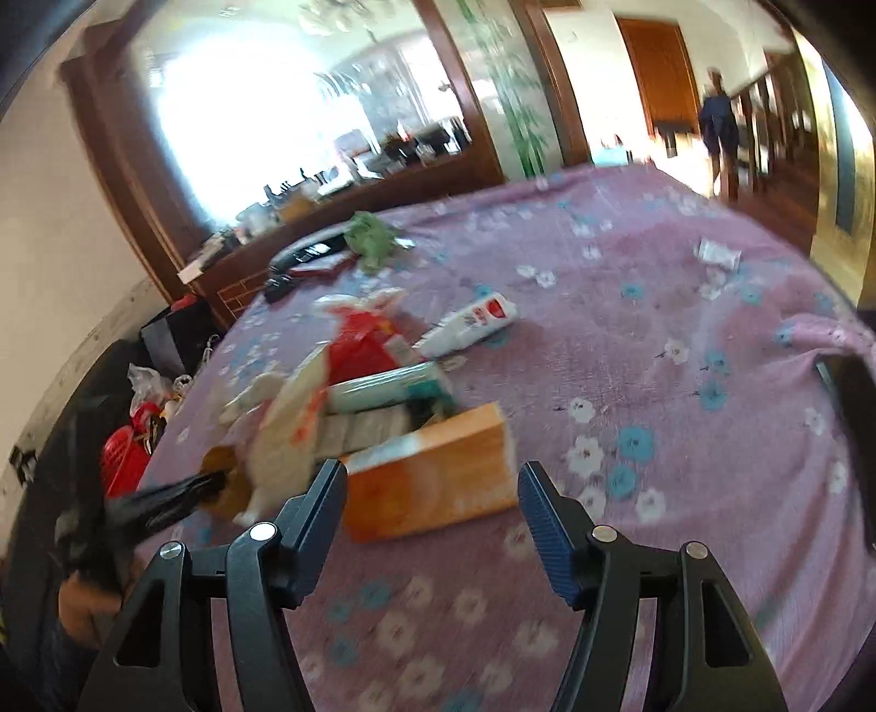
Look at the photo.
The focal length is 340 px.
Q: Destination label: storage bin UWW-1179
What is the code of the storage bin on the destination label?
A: UWW-1179
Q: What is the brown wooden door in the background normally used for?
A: It is used to close off or give access to a room.
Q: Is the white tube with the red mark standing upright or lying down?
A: It is lying down on its side.
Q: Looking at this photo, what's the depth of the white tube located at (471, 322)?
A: 0.280 metres
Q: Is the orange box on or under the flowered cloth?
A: On
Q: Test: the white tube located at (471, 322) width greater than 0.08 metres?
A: no
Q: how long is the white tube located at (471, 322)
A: 0.093 metres
